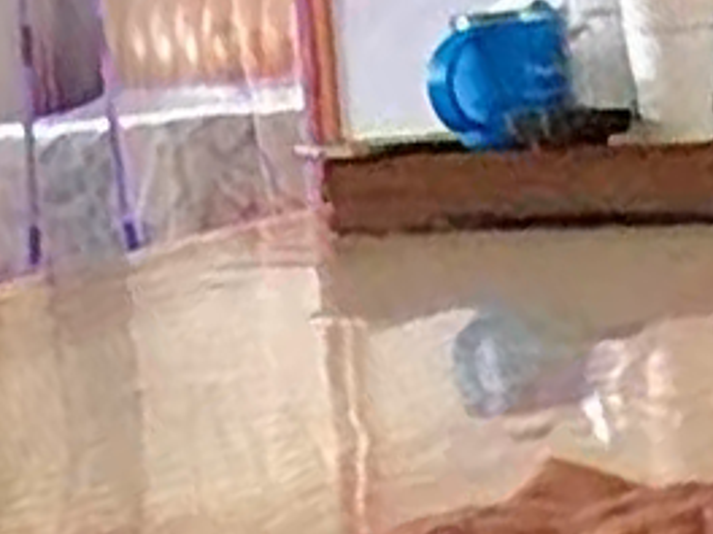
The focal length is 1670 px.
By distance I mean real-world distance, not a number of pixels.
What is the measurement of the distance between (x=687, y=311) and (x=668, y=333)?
0.029 m

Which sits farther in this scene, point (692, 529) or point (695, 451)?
point (695, 451)

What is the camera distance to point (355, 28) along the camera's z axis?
243.8 cm

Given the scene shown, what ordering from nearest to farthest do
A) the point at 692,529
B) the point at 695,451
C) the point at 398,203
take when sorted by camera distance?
the point at 692,529 → the point at 695,451 → the point at 398,203

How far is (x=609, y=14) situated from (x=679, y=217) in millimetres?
211

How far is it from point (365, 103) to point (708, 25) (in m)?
1.296

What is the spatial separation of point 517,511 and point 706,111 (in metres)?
0.864

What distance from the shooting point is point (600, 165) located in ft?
4.158

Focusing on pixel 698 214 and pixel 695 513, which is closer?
pixel 695 513

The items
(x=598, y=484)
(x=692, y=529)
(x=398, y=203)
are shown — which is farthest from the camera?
(x=398, y=203)

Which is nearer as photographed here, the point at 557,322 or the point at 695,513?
the point at 695,513

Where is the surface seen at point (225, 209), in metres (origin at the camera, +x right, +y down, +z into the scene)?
(-0.212, -0.094, 2.693)

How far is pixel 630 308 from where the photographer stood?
1.221 m

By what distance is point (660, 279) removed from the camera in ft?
3.966

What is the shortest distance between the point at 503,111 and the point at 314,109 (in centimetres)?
110.0

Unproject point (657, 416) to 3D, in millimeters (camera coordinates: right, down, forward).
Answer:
(206, 103, 1162)

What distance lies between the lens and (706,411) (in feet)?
3.806

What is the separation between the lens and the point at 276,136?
8.990 ft

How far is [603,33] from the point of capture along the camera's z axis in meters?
1.342

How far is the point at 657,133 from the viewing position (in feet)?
4.084

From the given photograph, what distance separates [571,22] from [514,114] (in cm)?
10.0

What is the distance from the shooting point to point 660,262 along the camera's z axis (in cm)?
121.8

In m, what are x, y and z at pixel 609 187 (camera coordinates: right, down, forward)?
(0.188, -0.060, 1.261)
